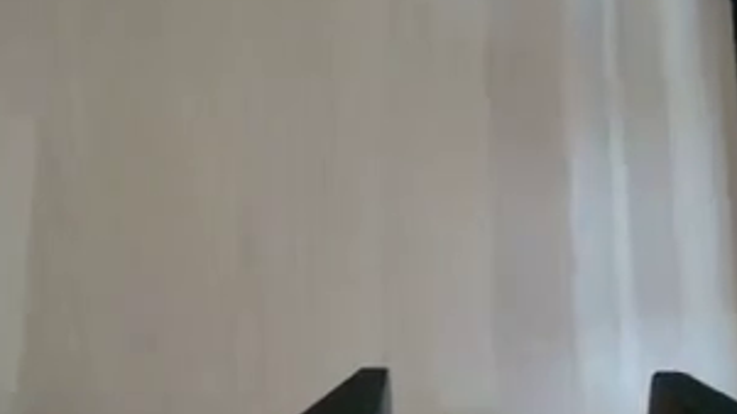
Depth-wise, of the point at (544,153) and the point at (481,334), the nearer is the point at (481,334).
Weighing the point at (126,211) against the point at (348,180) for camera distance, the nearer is the point at (126,211).
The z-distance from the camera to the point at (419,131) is 245 millimetres.
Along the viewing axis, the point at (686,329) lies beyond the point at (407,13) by 107 millimetres.
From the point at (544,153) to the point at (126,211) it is 172 millimetres.
